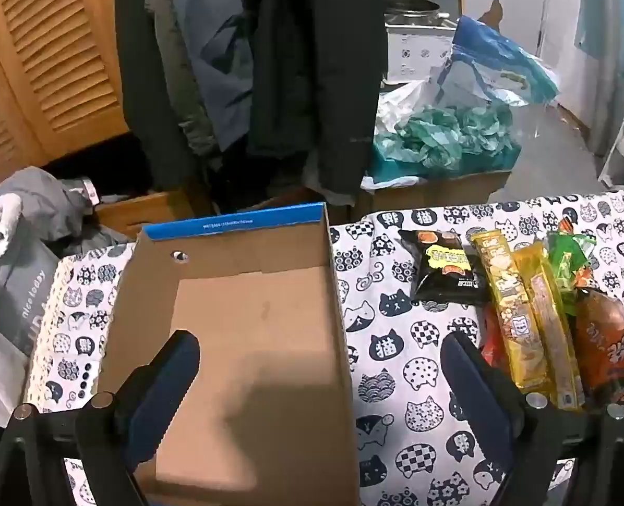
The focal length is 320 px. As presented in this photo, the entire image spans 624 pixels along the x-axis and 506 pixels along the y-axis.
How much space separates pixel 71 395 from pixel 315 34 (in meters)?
0.660

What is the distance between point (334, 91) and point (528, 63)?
35.1 centimetres

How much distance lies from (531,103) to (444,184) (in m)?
0.251

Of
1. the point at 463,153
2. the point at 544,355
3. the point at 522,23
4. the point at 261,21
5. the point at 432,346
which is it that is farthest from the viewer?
the point at 522,23

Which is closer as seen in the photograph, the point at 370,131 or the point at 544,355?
the point at 544,355

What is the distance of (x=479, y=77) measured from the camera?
18.19 inches

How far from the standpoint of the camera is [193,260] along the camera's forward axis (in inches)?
15.88

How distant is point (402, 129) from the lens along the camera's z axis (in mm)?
585

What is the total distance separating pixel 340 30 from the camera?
413 millimetres

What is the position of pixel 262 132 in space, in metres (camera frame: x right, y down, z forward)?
(-0.103, -0.250, 0.625)

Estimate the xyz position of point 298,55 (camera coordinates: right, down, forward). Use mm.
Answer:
(-28, -394, 551)

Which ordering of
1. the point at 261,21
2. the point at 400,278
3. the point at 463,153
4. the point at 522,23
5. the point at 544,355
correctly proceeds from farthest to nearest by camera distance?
the point at 522,23 > the point at 463,153 > the point at 261,21 > the point at 400,278 > the point at 544,355

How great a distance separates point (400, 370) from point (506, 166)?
543 mm

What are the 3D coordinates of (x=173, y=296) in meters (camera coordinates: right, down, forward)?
(-0.191, 0.061, 0.411)

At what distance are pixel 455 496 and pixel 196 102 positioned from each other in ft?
2.302

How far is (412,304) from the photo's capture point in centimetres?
35.5

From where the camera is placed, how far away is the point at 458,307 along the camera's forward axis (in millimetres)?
363

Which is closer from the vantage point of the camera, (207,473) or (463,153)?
(207,473)

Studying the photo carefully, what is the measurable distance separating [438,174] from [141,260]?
1.737 feet

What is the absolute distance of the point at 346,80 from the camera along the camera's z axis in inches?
18.04

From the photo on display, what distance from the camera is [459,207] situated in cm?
44.1

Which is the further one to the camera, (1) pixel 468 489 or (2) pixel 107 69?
(2) pixel 107 69

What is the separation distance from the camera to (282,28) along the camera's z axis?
489 mm
